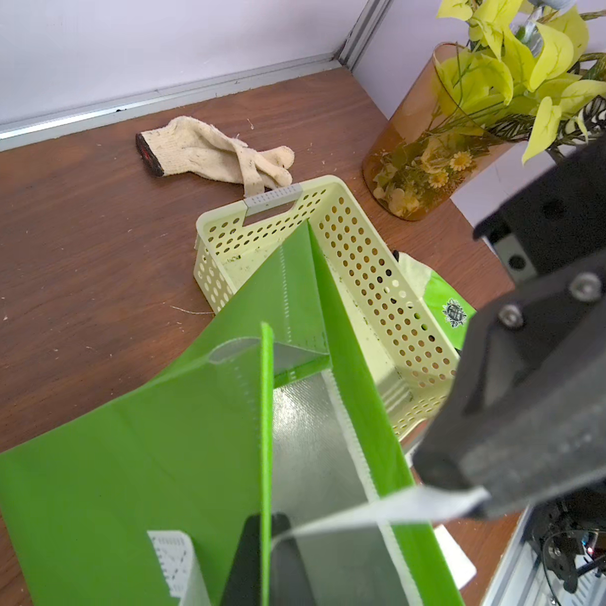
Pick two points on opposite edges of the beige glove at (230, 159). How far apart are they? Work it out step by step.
Actual size ≈ 20.7 cm
Endpoints: (137, 138), (289, 173)
Apparent size = √((289 − 137)² + (173 − 138)²) = 156 px
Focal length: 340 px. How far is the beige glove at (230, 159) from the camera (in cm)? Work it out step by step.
Distance from the camera = focal length × actual size / apparent size = 340 × 20.7 / 156 = 45.1 cm
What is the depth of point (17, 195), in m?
0.370
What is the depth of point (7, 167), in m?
0.377
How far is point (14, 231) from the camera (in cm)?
35.5
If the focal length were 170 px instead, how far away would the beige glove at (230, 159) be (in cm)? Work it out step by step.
Distance from the camera = focal length × actual size / apparent size = 170 × 20.7 / 156 = 22.6 cm
